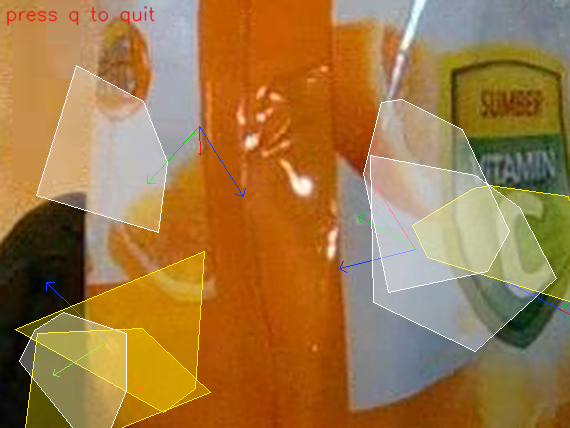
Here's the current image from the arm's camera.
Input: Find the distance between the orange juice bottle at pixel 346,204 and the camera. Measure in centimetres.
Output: 6.4
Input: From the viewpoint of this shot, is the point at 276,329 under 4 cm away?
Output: No
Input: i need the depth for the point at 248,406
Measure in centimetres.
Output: 6.6
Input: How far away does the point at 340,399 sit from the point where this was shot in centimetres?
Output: 6.4
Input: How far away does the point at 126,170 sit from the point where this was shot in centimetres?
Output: 7.0
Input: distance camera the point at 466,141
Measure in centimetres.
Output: 6.5
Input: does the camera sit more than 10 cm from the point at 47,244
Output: No
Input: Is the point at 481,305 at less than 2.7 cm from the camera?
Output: No
